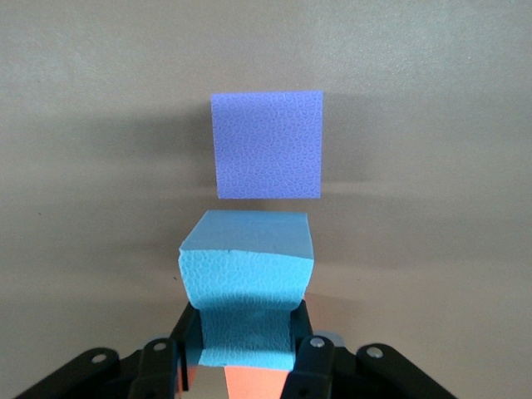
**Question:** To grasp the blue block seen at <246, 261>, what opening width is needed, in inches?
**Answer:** 2 in.

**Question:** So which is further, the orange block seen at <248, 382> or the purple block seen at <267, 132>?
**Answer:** The orange block.

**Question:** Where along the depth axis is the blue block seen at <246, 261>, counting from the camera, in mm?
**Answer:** 140 mm.

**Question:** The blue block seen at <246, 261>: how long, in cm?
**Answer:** 8 cm.

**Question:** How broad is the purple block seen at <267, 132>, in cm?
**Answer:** 6 cm.

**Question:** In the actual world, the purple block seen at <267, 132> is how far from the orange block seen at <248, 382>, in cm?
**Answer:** 16 cm.

